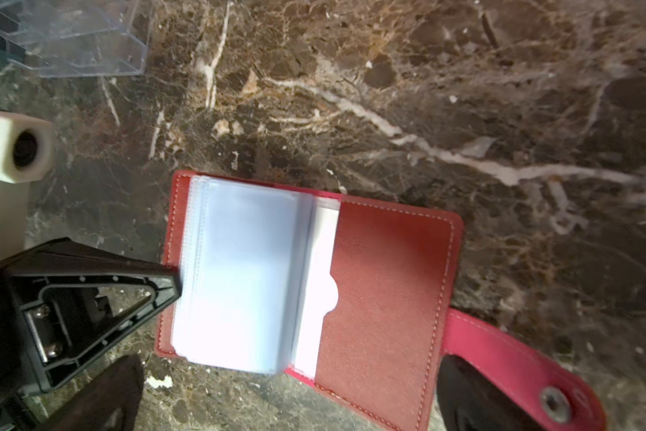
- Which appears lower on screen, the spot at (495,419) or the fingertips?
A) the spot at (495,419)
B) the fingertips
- A
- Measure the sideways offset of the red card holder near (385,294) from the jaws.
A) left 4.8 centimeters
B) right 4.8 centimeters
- B
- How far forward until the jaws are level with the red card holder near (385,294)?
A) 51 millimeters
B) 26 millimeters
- A
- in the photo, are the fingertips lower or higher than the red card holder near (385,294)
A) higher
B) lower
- B
